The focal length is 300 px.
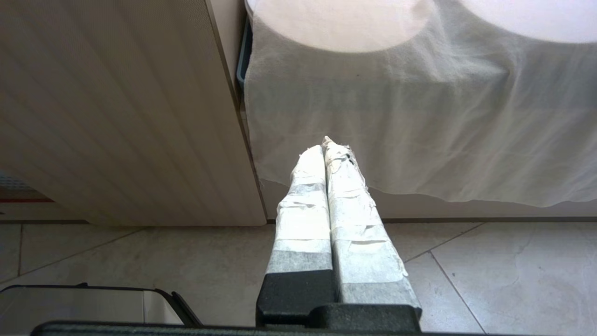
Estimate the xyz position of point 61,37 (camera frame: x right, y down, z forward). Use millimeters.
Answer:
(-222, -126, 278)

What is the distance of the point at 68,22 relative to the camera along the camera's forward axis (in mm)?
265

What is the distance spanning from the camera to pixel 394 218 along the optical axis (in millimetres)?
683

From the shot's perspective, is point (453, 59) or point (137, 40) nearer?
point (137, 40)

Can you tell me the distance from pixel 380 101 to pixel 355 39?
3.10 inches

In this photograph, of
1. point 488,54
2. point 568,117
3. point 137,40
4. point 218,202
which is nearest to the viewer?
point 137,40

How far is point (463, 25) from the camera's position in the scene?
1.184ft

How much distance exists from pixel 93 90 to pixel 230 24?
171mm

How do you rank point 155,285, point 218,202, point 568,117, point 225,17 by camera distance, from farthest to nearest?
point 155,285 > point 218,202 > point 568,117 > point 225,17

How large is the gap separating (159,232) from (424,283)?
2.056 ft

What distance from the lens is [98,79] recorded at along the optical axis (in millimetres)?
321

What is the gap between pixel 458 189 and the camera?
0.511 metres

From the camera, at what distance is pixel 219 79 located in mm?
322

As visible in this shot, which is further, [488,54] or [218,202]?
[218,202]

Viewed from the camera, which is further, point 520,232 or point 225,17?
point 520,232

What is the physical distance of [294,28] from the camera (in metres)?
0.342

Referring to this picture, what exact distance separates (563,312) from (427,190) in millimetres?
418

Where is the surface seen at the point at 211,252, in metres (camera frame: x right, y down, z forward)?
(-0.201, 0.190, 0.700)

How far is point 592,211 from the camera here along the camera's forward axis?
2.132 ft

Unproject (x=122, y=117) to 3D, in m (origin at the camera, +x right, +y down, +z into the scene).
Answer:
(-0.220, -0.068, 0.375)

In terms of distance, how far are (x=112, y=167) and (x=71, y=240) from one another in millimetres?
399

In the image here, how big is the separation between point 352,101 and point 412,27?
0.111m

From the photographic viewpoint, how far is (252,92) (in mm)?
360
